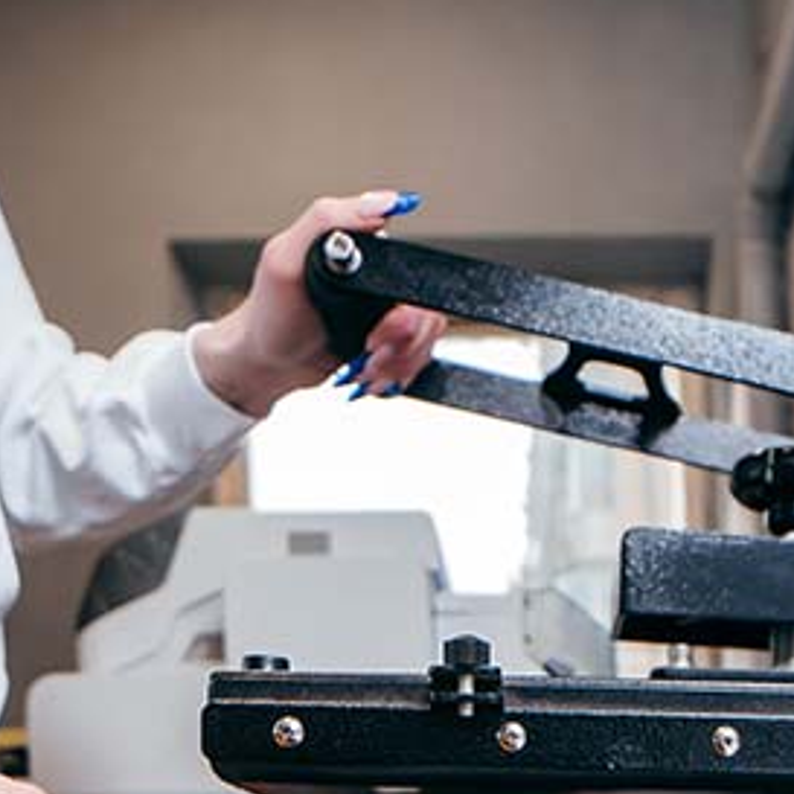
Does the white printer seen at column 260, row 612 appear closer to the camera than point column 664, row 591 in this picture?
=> No
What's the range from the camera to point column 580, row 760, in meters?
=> Around 1.357 m.
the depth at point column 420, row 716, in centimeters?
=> The depth is 135.2 cm.
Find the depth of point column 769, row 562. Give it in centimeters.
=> 152.7 cm or so.
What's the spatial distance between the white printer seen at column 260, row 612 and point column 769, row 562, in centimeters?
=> Roughly 128.8 cm.
